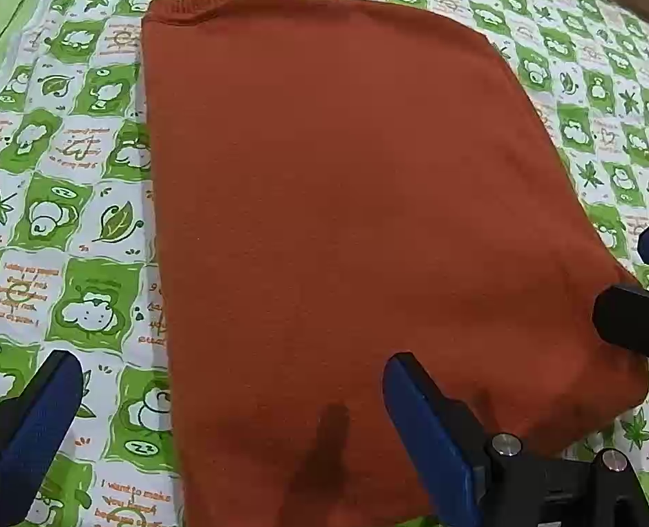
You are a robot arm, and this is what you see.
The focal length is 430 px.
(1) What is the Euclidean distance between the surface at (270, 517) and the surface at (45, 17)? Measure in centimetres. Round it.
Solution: roughly 37 cm
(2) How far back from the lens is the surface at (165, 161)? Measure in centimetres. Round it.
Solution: The camera is 20 cm from the surface at (165, 161).
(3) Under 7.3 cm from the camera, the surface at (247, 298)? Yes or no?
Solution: No.
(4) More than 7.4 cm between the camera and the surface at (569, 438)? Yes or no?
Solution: Yes.
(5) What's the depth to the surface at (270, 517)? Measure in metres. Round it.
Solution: Maybe 0.14 m.
